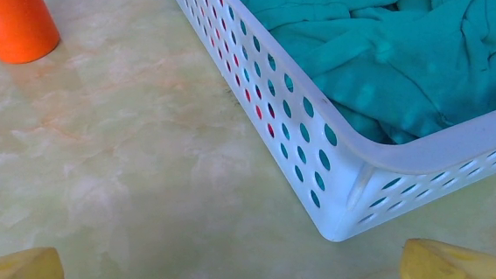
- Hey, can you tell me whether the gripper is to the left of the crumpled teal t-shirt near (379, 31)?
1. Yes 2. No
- 1
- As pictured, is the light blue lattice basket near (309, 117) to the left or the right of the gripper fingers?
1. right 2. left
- 1
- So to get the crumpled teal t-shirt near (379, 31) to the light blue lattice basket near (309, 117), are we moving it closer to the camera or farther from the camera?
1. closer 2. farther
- 1
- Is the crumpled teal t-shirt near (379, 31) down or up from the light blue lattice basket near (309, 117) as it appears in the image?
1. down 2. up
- 2
